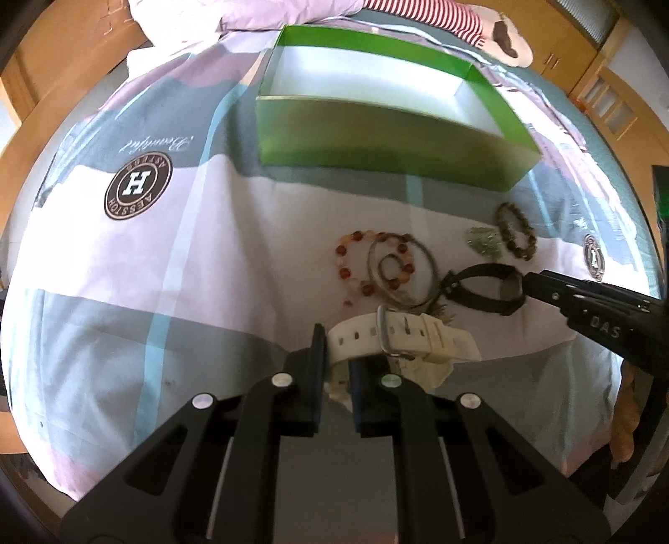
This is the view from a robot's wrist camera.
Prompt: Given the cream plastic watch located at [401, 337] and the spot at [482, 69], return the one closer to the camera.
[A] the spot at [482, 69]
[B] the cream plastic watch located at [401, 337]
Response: B

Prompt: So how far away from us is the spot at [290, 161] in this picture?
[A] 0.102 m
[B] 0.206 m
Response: B

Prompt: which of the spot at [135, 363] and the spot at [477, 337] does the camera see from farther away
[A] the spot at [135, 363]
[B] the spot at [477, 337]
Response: B

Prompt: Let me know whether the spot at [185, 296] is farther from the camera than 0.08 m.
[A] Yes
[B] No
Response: A

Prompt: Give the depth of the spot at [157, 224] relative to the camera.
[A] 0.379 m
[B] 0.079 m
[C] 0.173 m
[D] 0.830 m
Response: C

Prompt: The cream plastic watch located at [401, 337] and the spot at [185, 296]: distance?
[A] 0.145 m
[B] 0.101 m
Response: A

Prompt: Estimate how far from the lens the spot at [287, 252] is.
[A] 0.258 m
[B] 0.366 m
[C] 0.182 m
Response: C

